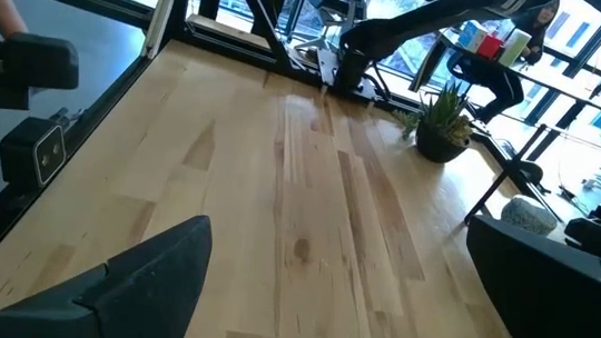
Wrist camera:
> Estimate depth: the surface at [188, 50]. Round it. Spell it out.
sixty-seven centimetres
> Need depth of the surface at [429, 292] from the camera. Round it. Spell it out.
forty centimetres
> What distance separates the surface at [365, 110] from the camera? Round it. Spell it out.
seventy-four centimetres
